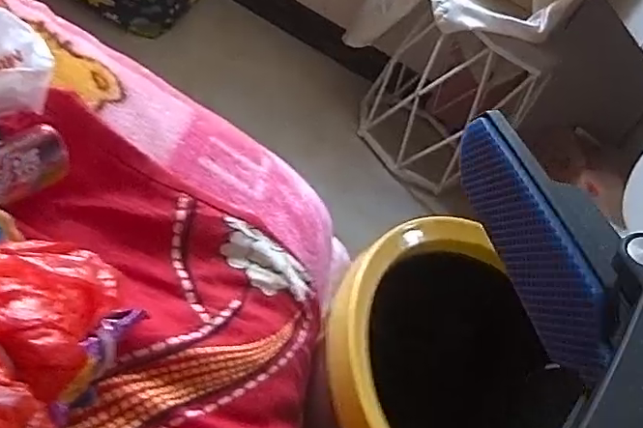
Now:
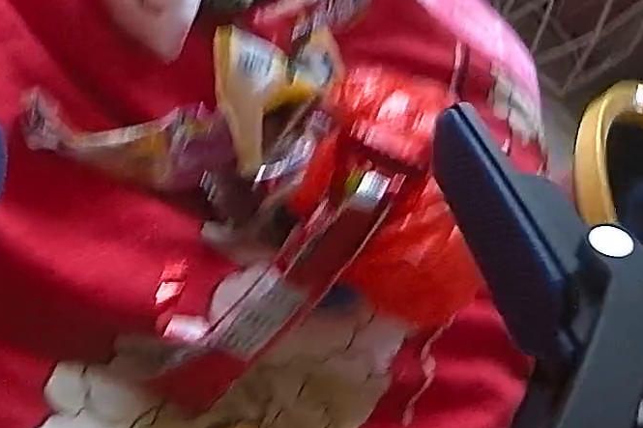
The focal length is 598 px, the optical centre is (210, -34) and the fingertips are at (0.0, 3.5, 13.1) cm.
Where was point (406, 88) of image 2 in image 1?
[33, 265]
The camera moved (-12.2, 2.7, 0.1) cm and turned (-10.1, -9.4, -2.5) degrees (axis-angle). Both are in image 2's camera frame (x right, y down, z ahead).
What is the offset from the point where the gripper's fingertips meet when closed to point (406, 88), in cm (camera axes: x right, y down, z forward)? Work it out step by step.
In image 1: (33, 265)
Lens distortion: too large to triangulate
Depth ≈ 23.8 cm
Right of the camera ≈ 8.2 cm
Down from the camera ≈ 5.1 cm
From the fingertips = (right, down, depth) - fingertips = (8.2, 5.1, 23.8) - (0.0, 3.5, 13.1) = (8.2, 1.6, 10.7) cm
Between the fingers? no
